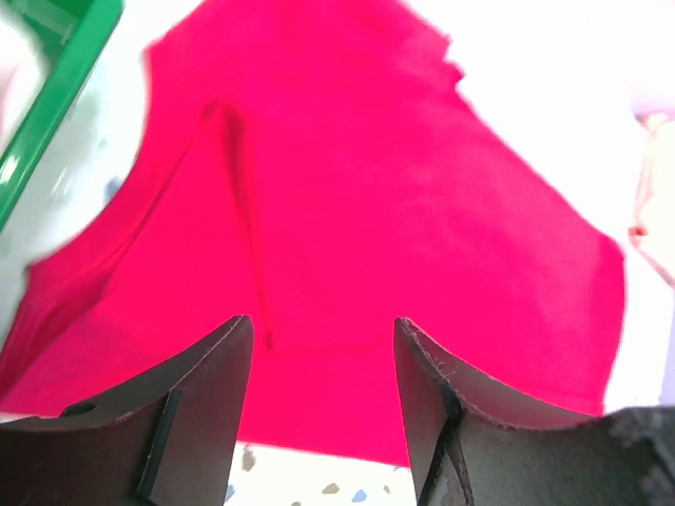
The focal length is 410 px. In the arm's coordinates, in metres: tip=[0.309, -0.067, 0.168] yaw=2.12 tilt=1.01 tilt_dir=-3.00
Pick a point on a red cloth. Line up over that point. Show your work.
Red cloth: at (317, 190)
Going straight down, the gripper lands at: (209, 301)
Offset right in the image ≈ 0.082 m
Offset up in the image ≈ 0.085 m
Image right, in the arm's axes = (cos(yaw), sin(yaw)) = (cos(2.12), sin(2.12)) = (-0.522, 0.853)
Image up, in the arm's axes = (-sin(yaw), cos(yaw)) = (-0.853, -0.522)
Move = offset right × image right + offset up × image up = 0.082 × (-0.522, 0.853) + 0.085 × (-0.853, -0.522) = (-0.115, 0.026) m
Goal = tip + move = (0.309, -0.067) + (-0.115, 0.026) = (0.194, -0.041) m
Length of the move = √((-0.115)² + 0.026²) = 0.118 m
Lined up before moving (within 0.02 m)? 0.118 ≥ 0.02, so no
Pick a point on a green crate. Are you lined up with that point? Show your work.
Green crate: at (74, 39)
Going straight down, the gripper lands at: (209, 301)
Offset right in the image ≈ -0.081 m
Offset up in the image ≈ 0.123 m
Image right, in the arm's axes = (cos(yaw), sin(yaw)) = (cos(2.12), sin(2.12)) = (-0.522, 0.853)
Image up, in the arm's axes = (-sin(yaw), cos(yaw)) = (-0.853, -0.522)
Move = offset right × image right + offset up × image up = -0.081 × (-0.522, 0.853) + 0.123 × (-0.853, -0.522) = (-0.063, -0.133) m
Goal = tip + move = (0.309, -0.067) + (-0.063, -0.133) = (0.246, -0.200) m
Length of the move = √((-0.063)² + (-0.133)²) = 0.147 m
Lined up (within 0.02 m)? 0.147 ≥ 0.02, so no
